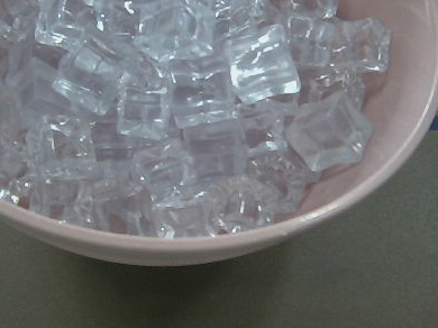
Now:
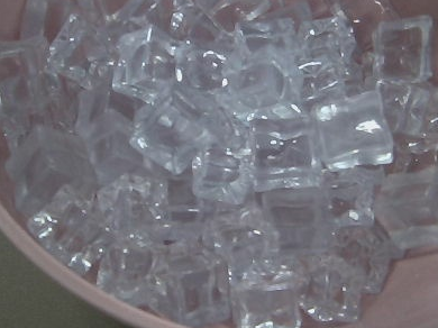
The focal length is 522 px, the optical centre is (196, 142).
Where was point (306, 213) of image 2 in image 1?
[222, 143]
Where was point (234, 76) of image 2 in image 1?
[150, 21]
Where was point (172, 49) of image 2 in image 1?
[90, 0]
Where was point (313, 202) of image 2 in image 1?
[231, 134]
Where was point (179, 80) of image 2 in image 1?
[100, 29]
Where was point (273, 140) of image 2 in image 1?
[192, 79]
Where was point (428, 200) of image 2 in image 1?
[329, 120]
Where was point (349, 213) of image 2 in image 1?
[266, 143]
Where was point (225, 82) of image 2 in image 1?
[141, 27]
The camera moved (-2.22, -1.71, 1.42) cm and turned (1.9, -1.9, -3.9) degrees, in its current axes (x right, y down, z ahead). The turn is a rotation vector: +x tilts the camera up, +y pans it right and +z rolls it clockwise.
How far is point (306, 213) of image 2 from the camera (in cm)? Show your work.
Match in image 1: (222, 143)
Lens distortion: small
With the camera's turn undone = (222, 143) rotated by (-1.9, 1.9, 3.9) degrees = (239, 163)
Shift in x = 239 - 306 = -67 px
Pixels from centre = 239 - 196 = 43 px
Depth = (focal length · move right - pixels from centre · move ahead) / shift = (522 · (-2.22) - 43 · 1.42) / (-67) = (-1158.84 - 61.06) / (-67) = -1219.9 / (-67) = 18.2 cm
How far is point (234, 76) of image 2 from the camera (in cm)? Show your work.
Match in image 1: (150, 21)
Lens distortion: small
With the camera's turn undone = (150, 21) rotated by (-1.9, 1.9, 3.9) degrees = (175, 37)
Shift in x = 175 - 234 = -59 px
Pixels from centre = 175 - 196 = -21 px
Depth = (focal length · move right - pixels from centre · move ahead) / shift = (522 · (-2.22) - (-21) · 1.42) / (-59) = (-1158.84 - (-29.82)) / (-59) = -1129.02 / (-59) = 19.1 cm
